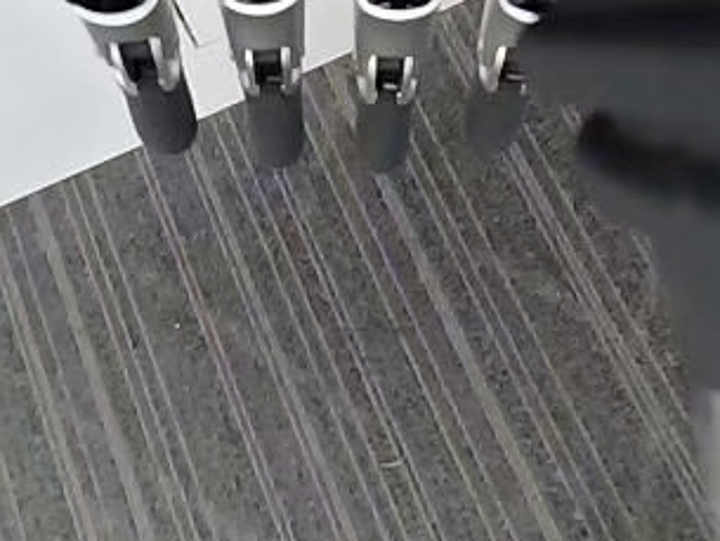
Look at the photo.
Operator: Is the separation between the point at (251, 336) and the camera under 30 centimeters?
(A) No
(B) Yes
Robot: A
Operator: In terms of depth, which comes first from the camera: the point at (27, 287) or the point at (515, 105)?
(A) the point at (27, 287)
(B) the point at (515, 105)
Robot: B
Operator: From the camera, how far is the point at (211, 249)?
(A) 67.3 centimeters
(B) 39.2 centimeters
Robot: A
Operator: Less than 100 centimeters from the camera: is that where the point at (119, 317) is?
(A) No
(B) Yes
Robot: B
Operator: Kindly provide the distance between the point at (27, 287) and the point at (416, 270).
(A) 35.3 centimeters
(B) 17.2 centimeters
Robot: A
